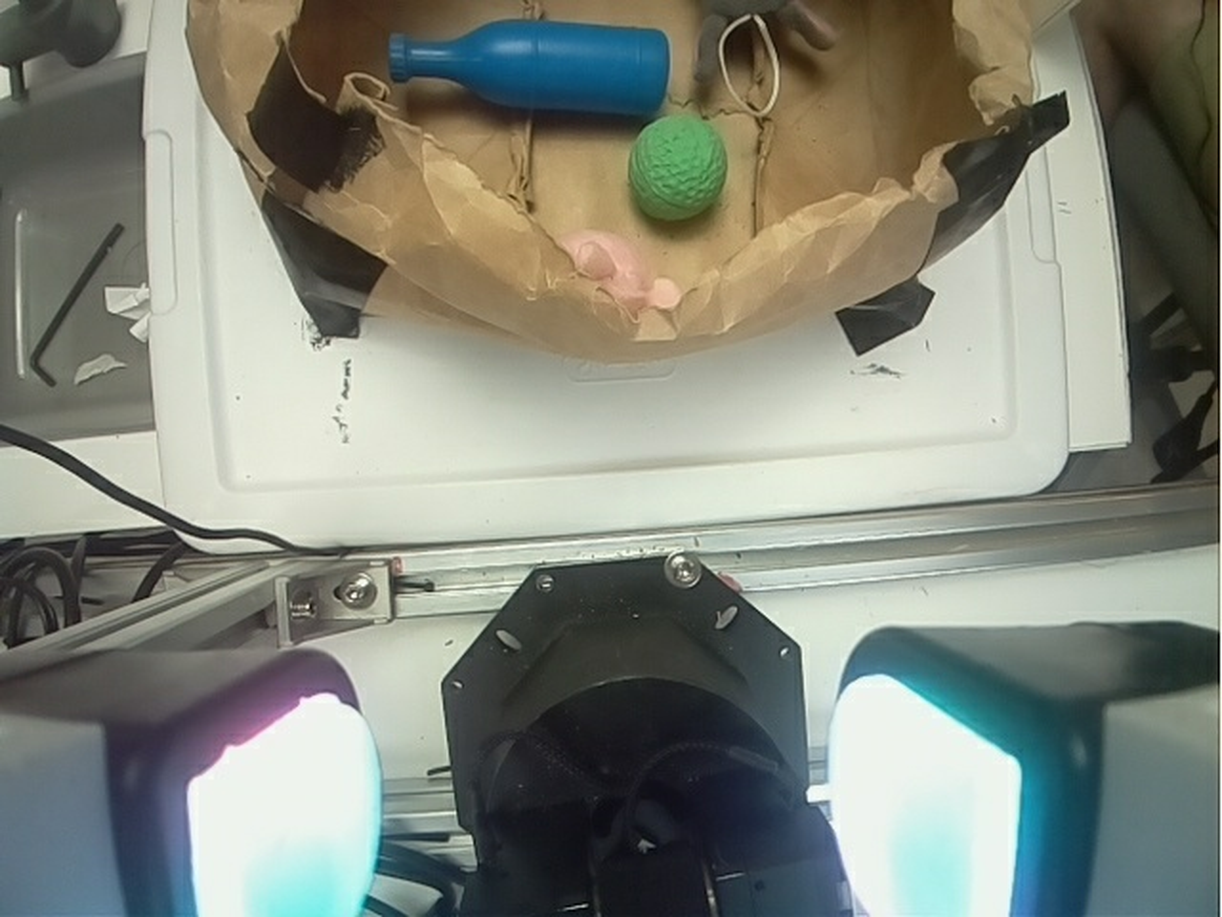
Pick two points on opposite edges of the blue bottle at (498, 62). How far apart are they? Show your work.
True span ≈ 12.0 cm
Opposite edges: (391, 55), (669, 75)
Span in pixels = sqrt((669 - 391)^2 + (75 - 55)^2) = 279 px
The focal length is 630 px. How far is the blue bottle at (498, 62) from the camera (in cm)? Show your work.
Distance = focal length * true span / span in pixels = 630 * 12.0 / 279 = 27.1 cm
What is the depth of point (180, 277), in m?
0.291
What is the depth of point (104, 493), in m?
0.287
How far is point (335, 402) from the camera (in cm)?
28.7
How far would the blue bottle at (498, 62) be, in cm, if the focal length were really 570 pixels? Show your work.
Distance = focal length * true span / span in pixels = 570 * 12.0 / 279 = 24.5 cm
